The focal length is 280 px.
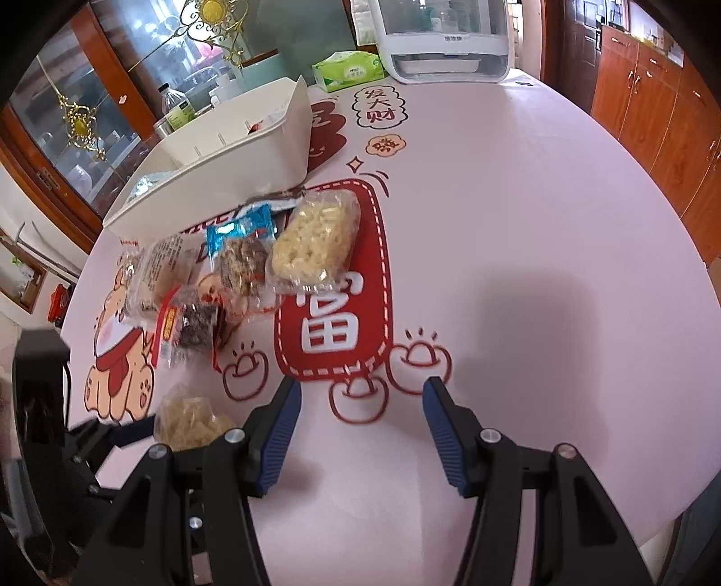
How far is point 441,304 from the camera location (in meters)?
0.189

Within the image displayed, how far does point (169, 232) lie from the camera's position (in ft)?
0.983

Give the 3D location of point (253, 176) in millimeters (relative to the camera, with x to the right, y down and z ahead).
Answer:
(-116, -143, 252)

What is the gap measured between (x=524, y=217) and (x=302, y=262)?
197 millimetres

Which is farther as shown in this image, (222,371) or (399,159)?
(399,159)

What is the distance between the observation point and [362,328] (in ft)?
0.636

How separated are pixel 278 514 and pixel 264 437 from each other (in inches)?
5.00

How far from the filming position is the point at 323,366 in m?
0.187

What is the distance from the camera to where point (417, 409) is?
16.2 centimetres

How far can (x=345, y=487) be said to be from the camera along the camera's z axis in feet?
0.487

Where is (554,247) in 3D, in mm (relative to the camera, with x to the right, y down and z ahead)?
(166, -54, 190)

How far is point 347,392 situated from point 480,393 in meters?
0.086

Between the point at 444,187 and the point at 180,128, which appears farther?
the point at 180,128

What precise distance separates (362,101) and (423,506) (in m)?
0.539

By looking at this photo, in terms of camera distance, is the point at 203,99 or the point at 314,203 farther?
the point at 203,99

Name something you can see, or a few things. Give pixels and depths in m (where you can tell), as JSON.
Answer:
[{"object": "green tissue pack", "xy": [349, 68]}, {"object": "white plastic bin", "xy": [253, 148], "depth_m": 0.220}, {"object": "white appliance", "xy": [444, 41]}]

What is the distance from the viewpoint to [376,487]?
14.5 centimetres

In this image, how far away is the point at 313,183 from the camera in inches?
11.11
